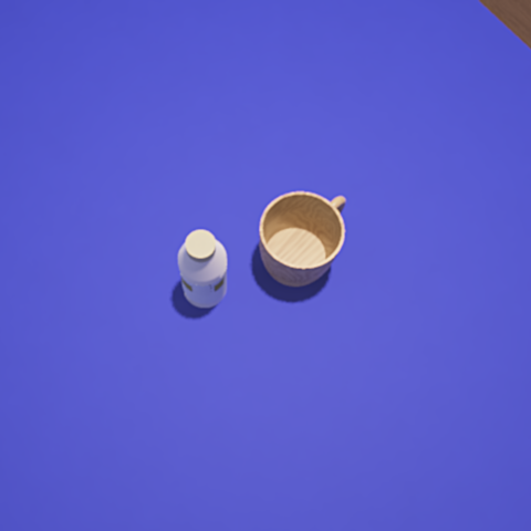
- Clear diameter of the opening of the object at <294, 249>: 3 inches
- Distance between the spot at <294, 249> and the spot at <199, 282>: 6 inches
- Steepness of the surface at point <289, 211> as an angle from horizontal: 85 degrees
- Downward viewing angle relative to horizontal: 68 degrees
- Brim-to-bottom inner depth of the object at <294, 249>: 3 inches
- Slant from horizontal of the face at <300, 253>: 0 degrees
